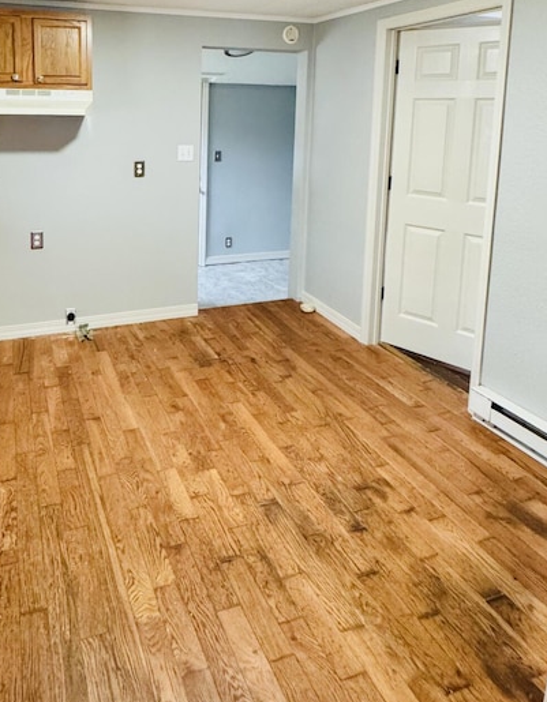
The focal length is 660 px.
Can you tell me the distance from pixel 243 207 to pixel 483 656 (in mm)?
5256

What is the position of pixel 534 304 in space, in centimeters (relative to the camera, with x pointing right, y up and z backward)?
(121, 22, -312)

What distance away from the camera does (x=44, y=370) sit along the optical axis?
392cm

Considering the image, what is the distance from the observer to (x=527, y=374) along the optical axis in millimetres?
3226

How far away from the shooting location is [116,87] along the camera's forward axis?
4211 mm

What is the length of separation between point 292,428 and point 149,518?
99 centimetres

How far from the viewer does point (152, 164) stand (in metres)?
4.48

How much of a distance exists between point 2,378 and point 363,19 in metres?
3.17

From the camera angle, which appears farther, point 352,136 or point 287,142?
point 287,142

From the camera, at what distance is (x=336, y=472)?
3.00m

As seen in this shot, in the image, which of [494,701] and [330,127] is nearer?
[494,701]

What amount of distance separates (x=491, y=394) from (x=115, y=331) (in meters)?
2.53

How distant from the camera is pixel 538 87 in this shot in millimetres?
2889

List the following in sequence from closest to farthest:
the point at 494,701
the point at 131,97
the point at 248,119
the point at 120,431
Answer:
the point at 494,701
the point at 120,431
the point at 131,97
the point at 248,119

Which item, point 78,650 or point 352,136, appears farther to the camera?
point 352,136

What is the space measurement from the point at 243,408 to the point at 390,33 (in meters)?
2.44

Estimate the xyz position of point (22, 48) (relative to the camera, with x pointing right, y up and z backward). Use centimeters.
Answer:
(-146, 176, -361)

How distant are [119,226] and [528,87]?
2.76 meters

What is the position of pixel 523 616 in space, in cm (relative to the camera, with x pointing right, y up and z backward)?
(78, -82, -221)

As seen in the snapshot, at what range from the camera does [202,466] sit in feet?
9.85

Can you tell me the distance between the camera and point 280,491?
2.84 m

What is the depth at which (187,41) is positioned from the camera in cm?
432

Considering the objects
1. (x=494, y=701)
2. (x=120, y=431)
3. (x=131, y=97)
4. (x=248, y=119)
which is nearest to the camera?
(x=494, y=701)
